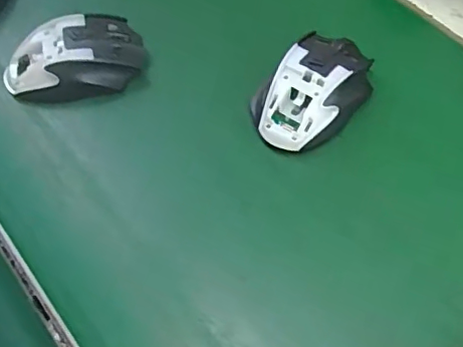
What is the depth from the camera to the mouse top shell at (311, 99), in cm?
45.2
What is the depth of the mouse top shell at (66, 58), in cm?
47.9
